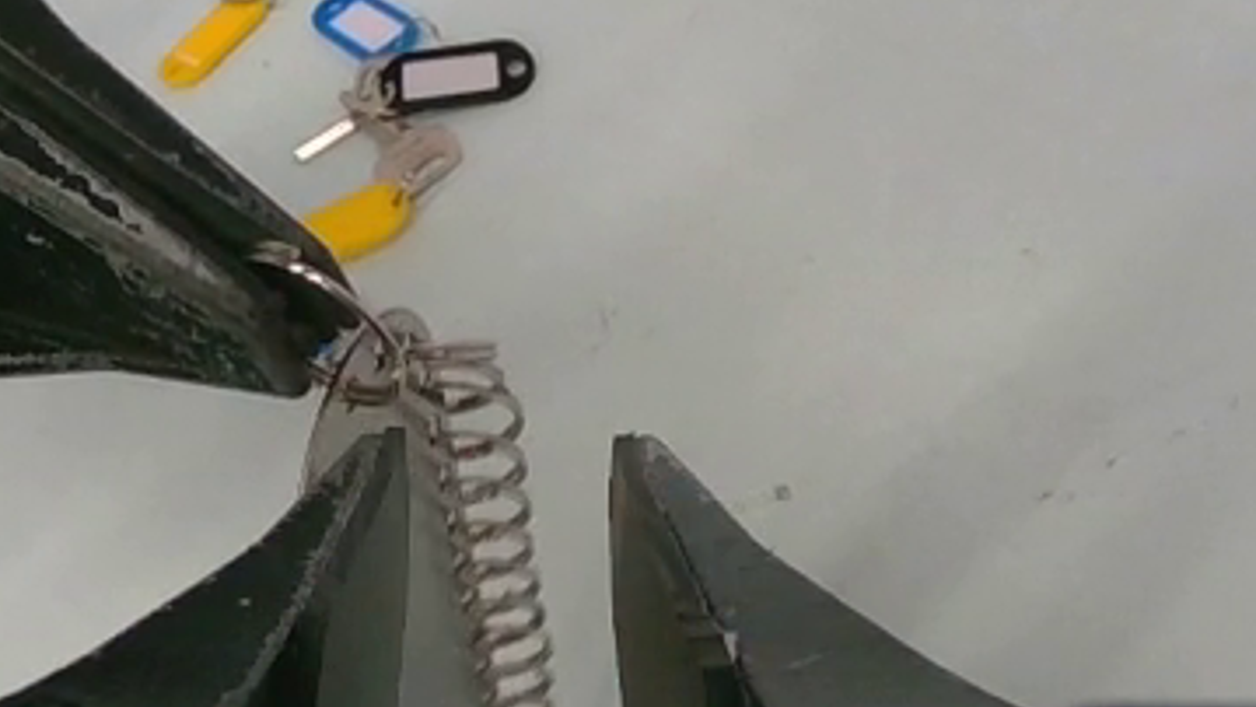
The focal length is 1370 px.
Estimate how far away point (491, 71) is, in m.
0.42
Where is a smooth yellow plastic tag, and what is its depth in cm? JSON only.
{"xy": [232, 22], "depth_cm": 47.7}
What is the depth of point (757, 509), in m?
0.32
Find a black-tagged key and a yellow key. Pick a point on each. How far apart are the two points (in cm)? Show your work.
Black-tagged key: pixel (456, 75), depth ≈ 42.2 cm
Yellow key: pixel (365, 218), depth ≈ 40.0 cm
Difference in the image plane ≈ 5.2 cm
Depth difference = 42.2 - 40.0 = 2.2 cm
Distance = √(difference in the image plane² + depth difference²) = √(5.2² + 2.2²) = 5.6 cm
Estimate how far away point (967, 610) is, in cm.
29.0
